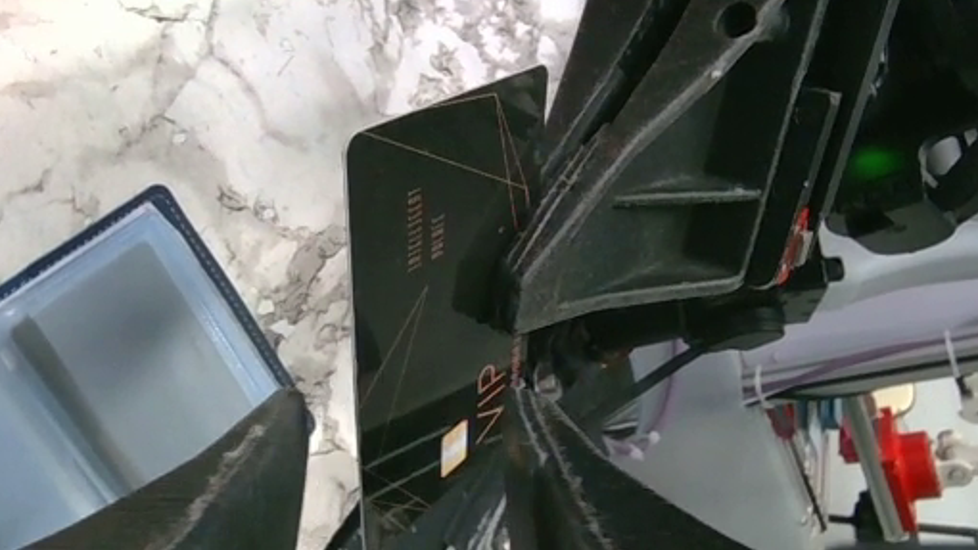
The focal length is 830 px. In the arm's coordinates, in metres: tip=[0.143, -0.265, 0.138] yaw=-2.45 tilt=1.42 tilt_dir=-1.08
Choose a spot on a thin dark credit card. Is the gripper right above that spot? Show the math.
Thin dark credit card: pixel (438, 167)
Spot straight below the gripper: (403, 409)
Error right in the picture ≈ -0.020 m, after correcting for the viewing angle (in raw pixels, the point is right of the landing spot)
Error up in the picture ≈ 0.032 m
Picture right, in the arm's axes = (cos(yaw), sin(yaw)) = (cos(-2.45), sin(-2.45)) = (-0.770, -0.638)
Picture up, in the arm's axes = (-sin(yaw), cos(yaw)) = (0.638, -0.770)
Move = error right × picture right + error up × picture up = -0.020 × (-0.770, -0.638) + 0.032 × (0.638, -0.770) = (0.036, -0.012) m
Goal = tip + move = (0.143, -0.265) + (0.036, -0.012) = (0.179, -0.277) m
Length of the move = √(0.036² + (-0.012)²) = 0.038 m
Lined up (within 0.02 m)? 0.038 ≥ 0.02, so no
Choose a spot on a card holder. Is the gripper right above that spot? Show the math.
Card holder: pixel (98, 368)
Spot straight below the gripper: (403, 409)
Error right in the picture ≈ 0.009 m, after correcting for the viewing angle (in raw pixels, the point is left of the landing spot)
Error up in the picture ≈ 0.037 m
Picture right, in the arm's axes = (cos(yaw), sin(yaw)) = (cos(-2.45), sin(-2.45)) = (-0.770, -0.638)
Picture up, in the arm's axes = (-sin(yaw), cos(yaw)) = (0.638, -0.770)
Move = error right × picture right + error up × picture up = 0.009 × (-0.770, -0.638) + 0.037 × (0.638, -0.770) = (0.017, -0.034) m
Goal = tip + move = (0.143, -0.265) + (0.017, -0.034) = (0.160, -0.299) m
Length of the move = √(0.017² + (-0.034)²) = 0.038 m
Lined up (within 0.02 m)? 0.038 ≥ 0.02, so no
